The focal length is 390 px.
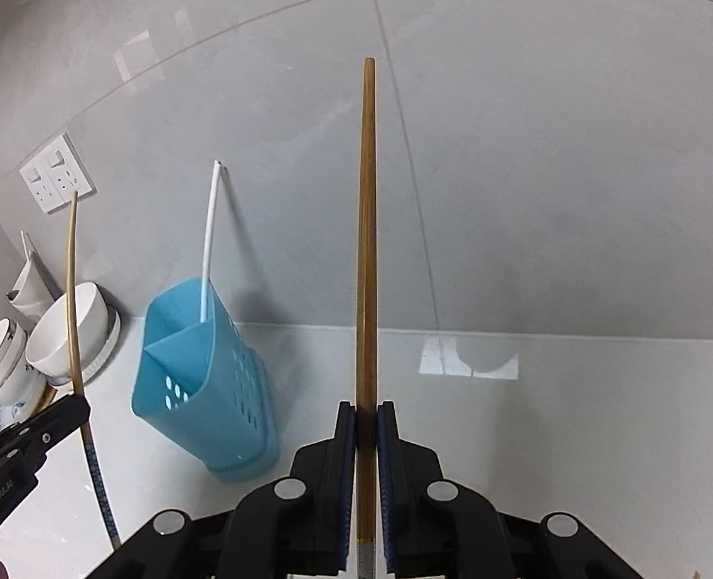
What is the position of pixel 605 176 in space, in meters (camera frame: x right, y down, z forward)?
(0.185, -0.089, 0.239)

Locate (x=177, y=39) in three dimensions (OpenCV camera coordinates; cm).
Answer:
(-15.0, -21.1, 24.8)

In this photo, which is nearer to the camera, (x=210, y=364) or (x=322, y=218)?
(x=210, y=364)

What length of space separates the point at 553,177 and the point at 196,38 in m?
0.301

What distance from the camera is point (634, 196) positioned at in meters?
0.240

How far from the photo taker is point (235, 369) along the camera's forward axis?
1.090ft

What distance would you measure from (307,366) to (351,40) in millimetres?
330

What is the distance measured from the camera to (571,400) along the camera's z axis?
0.312 meters

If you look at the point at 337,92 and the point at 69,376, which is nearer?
the point at 337,92

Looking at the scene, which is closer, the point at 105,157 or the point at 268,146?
the point at 268,146

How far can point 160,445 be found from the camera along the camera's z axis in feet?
1.275

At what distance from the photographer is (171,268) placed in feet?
1.531

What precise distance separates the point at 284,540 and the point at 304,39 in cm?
28.8

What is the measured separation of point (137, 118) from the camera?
312 millimetres

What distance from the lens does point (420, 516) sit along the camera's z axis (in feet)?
0.215

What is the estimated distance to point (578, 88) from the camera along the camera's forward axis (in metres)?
0.204

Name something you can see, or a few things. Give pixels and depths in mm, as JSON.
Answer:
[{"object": "holder", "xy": [206, 389], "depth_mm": 263}]

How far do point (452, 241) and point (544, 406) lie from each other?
0.174 m
